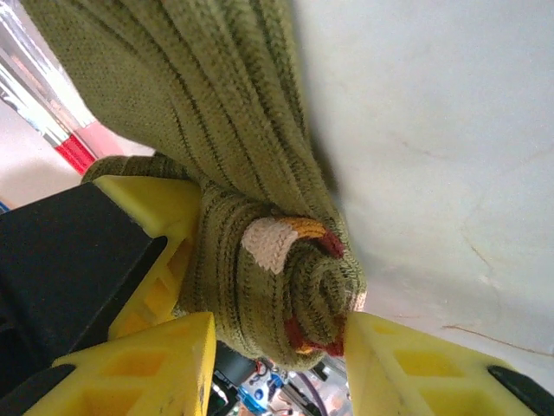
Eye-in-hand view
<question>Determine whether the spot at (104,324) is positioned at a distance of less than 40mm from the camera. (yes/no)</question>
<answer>no</answer>
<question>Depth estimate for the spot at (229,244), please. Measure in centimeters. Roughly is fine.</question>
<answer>9cm</answer>
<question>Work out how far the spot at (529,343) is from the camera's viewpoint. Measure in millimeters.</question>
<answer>69mm</answer>
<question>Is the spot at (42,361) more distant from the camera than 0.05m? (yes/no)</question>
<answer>yes</answer>
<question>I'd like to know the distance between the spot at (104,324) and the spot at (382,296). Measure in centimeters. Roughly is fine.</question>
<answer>8cm</answer>
